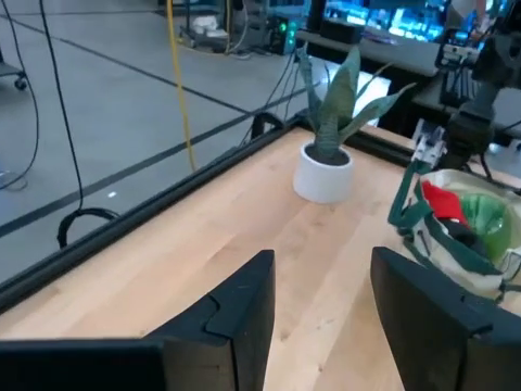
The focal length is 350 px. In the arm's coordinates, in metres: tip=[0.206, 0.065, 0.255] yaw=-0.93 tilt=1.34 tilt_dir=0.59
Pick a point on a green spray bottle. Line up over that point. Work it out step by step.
Green spray bottle: at (486, 222)
Where the gripper would land: below the image
Gap right in the image: about 0.276 m
Gap up in the image: about 0.275 m
Image right, in the arm's axes = (cos(yaw), sin(yaw)) = (cos(-0.93), sin(-0.93)) = (0.598, -0.802)
Image up, in the arm's axes = (-sin(yaw), cos(yaw)) = (0.802, 0.598)
Move = gap right * image right + gap up * image up = 0.276 * (0.598, -0.802) + 0.275 * (0.802, 0.598) = (0.386, -0.057) m
Goal = tip + move = (0.206, 0.065) + (0.386, -0.057) = (0.592, 0.008) m
Length of the move = sqrt(0.386^2 + (-0.057)^2) = 0.390 m
Lined up before the move (within 0.02 m)? 0.390 >= 0.02, so no
